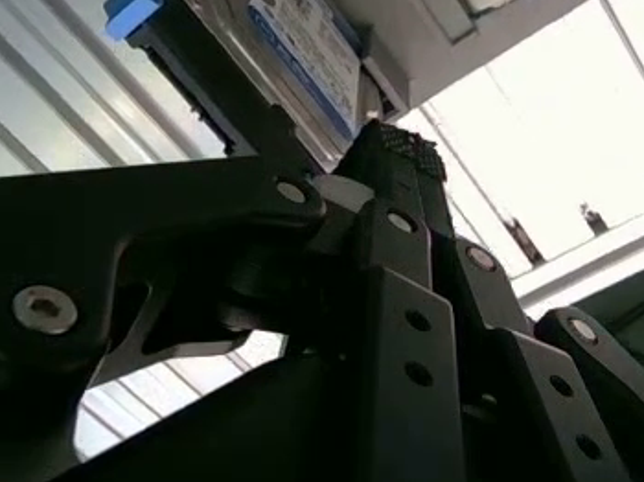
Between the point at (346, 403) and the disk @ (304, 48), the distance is 20.2 centimeters.
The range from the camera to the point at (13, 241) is 7.9 centimeters.
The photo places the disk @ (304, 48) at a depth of 26.2 centimeters.
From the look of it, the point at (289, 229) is 10.7 centimeters from the camera.
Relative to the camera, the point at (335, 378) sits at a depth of 8.8 centimeters.
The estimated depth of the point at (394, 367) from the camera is 8.2 centimeters.
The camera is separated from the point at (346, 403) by 8.0 centimeters.
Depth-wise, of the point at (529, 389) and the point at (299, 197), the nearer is the point at (529, 389).
